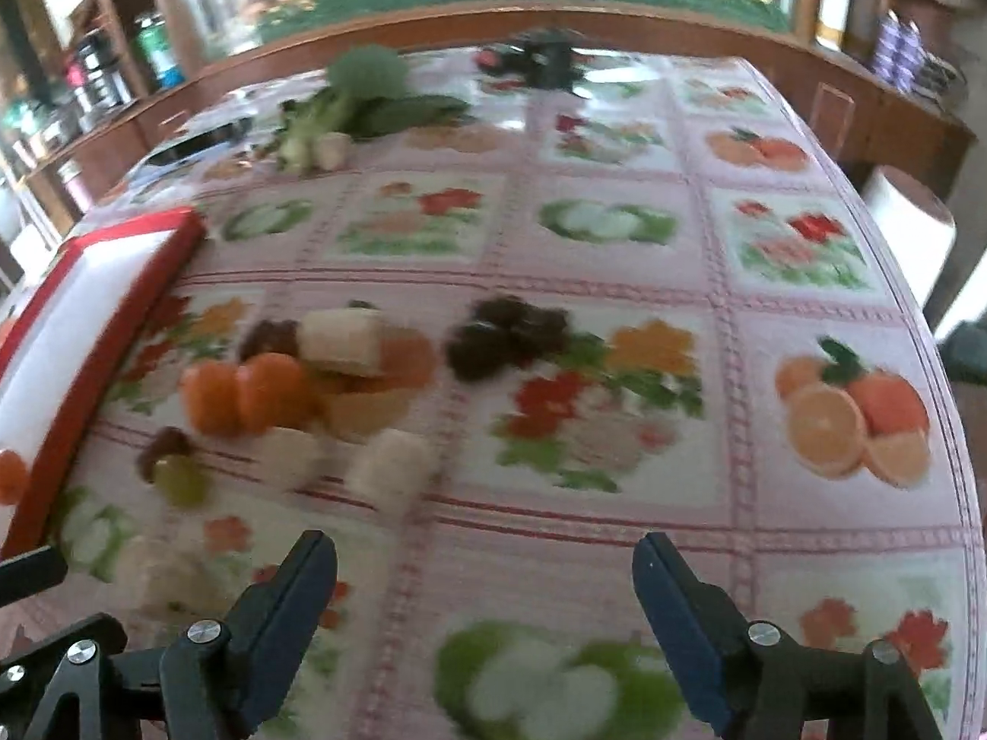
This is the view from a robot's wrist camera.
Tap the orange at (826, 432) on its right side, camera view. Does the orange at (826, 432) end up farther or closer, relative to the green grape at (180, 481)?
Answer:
Closer
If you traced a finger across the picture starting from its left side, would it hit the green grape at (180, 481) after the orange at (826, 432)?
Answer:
No
